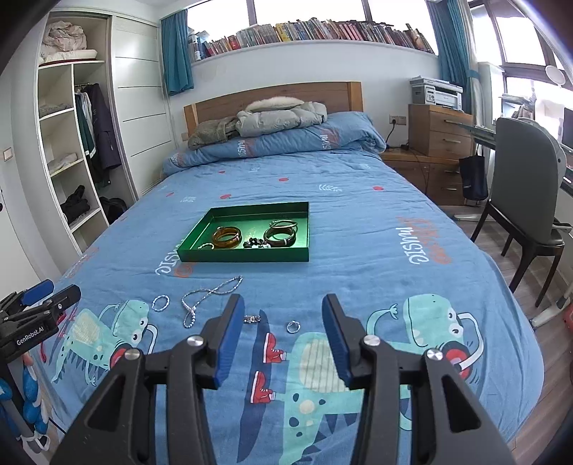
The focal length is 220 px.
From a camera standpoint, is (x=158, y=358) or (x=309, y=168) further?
(x=309, y=168)

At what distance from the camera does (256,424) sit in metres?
0.20

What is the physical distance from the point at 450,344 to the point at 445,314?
0.06 m

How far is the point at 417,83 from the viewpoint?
120.6 centimetres

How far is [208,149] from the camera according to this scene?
1368 mm

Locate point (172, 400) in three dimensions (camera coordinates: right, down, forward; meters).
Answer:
(-0.033, 0.047, 0.046)

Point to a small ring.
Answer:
(293, 326)

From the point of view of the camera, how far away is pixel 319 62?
4.500ft

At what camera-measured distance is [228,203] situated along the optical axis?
74.7 centimetres

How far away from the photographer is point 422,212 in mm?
561

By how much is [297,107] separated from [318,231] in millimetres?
1239

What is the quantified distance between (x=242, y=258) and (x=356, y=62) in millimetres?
1914

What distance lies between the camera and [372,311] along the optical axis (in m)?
0.32

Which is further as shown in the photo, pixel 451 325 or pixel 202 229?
pixel 202 229

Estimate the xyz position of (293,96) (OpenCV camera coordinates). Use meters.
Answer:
(0.084, -1.191, 1.530)

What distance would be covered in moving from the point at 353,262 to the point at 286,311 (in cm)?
17.1

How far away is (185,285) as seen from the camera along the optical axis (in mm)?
418
